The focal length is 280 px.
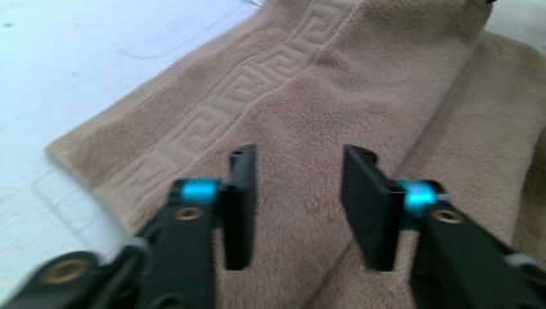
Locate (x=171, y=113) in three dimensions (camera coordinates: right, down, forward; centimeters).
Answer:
(-7.4, -3.0, 20.4)

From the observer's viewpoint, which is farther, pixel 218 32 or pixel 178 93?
pixel 218 32

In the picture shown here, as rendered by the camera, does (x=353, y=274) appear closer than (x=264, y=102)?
Yes

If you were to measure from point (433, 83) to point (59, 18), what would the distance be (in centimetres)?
34.0

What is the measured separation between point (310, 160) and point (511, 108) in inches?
7.09

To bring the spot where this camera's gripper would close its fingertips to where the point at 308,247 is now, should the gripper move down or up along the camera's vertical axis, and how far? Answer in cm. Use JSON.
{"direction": "down", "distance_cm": 4.4}

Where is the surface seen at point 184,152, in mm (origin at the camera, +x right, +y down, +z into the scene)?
(-59, -1, 186)

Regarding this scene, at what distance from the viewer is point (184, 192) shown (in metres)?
0.08

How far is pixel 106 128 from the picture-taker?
0.648ft

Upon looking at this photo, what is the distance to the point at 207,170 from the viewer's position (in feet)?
0.58

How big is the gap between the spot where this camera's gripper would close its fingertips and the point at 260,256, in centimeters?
6.2

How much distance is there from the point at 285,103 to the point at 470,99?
158mm

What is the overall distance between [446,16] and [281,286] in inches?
10.17

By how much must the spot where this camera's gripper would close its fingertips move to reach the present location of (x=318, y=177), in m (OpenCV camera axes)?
(0.019, 0.007, 0.063)

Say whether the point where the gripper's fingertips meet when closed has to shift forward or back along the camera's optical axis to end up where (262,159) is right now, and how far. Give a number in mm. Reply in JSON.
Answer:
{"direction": "forward", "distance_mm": 67}

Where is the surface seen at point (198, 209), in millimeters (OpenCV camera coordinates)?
(-19, 14, 72)

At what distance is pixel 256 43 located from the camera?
9.76 inches

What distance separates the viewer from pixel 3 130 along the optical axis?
0.626 feet

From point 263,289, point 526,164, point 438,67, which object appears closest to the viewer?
point 263,289

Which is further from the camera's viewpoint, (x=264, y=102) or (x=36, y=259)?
(x=264, y=102)

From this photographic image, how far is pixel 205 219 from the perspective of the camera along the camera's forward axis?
68mm

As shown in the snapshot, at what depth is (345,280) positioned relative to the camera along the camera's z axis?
0.15 m

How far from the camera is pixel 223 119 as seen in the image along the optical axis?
0.20 m

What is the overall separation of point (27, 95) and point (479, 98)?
1.178ft

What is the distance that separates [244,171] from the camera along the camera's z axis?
87 mm

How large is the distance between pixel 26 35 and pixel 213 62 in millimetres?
173

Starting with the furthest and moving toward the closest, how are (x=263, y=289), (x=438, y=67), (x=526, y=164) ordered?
(x=438, y=67) > (x=526, y=164) > (x=263, y=289)
